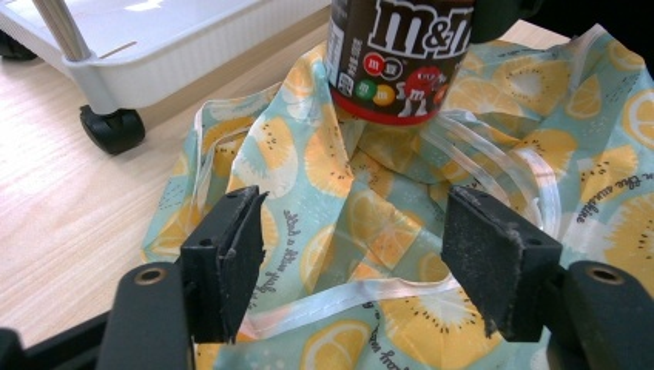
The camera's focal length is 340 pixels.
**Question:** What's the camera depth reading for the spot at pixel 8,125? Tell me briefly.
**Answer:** Depth: 24.4 centimeters.

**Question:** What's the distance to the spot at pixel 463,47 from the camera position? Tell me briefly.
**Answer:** Roughly 14.5 centimeters.

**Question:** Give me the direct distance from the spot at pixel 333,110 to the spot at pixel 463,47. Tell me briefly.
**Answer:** About 6.5 centimeters.

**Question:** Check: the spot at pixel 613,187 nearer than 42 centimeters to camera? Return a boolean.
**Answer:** True

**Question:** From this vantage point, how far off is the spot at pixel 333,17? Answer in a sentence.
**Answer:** It's roughly 15.5 centimeters from the lens.

